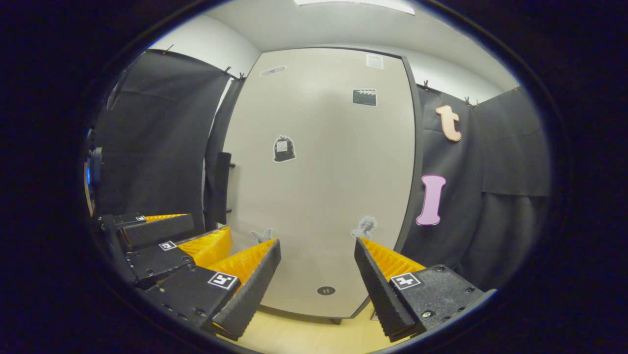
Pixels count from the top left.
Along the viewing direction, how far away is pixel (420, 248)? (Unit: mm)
Depth: 586 mm.
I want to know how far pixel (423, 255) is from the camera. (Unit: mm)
The depth is 574 mm.
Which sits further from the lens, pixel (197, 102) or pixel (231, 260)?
Probably pixel (197, 102).
